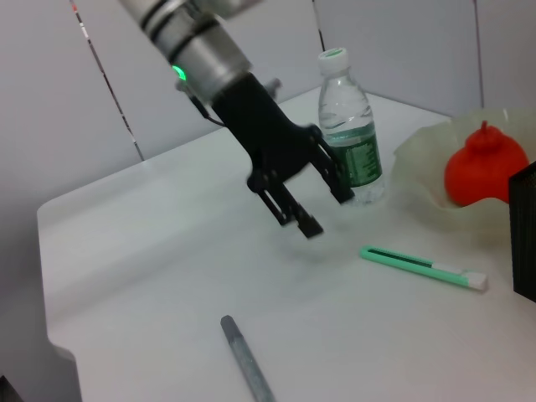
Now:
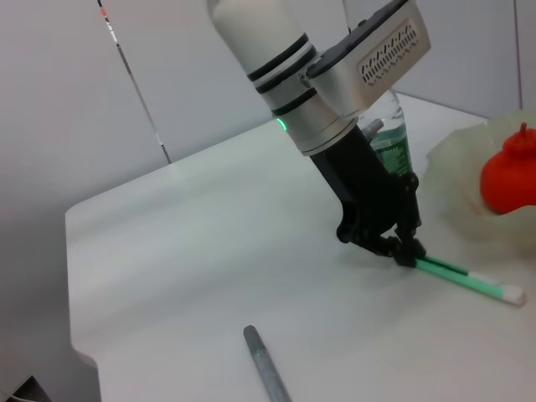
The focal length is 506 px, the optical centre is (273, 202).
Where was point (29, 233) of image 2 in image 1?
[0, 231]
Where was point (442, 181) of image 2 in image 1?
[409, 176]
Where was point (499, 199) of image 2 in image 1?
[462, 193]
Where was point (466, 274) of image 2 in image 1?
[429, 265]
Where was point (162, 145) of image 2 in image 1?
[134, 142]
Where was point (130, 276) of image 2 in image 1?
[106, 272]
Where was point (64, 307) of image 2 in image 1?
[36, 306]
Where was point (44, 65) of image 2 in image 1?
[16, 62]
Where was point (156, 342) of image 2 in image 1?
[134, 334]
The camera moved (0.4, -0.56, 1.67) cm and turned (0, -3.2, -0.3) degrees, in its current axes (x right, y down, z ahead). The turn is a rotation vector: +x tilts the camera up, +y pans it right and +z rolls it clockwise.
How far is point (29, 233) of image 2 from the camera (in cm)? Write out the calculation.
Match in image 1: (0, 231)
Lens distortion: small
Corrected for the turn = (0, 231) rotated by (0, 3.2, 0.3) degrees = (35, 229)
Shift in x = 35 - 29 = 6 px, too small to triangulate
Depth: about 86.8 cm
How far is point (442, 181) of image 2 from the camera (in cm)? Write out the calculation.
Match in image 1: (409, 176)
Lens distortion: small
Corrected for the turn = (409, 176) rotated by (0, 3.2, 0.3) degrees = (440, 176)
Shift in y = 176 - 181 = -5 px, too small to triangulate
Depth: about 54.4 cm
